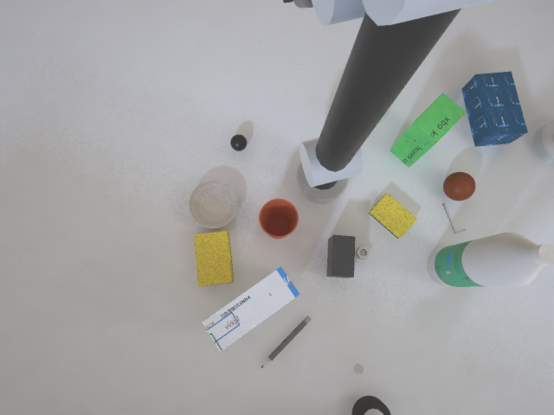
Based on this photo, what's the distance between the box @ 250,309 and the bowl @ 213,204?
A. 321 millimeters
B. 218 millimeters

A

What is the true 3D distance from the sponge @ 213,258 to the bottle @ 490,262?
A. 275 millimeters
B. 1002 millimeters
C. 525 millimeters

C

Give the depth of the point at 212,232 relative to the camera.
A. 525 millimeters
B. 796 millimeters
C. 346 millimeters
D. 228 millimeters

B

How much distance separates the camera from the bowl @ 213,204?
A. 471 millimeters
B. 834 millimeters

B

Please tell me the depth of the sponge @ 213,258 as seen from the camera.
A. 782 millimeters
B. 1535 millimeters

A

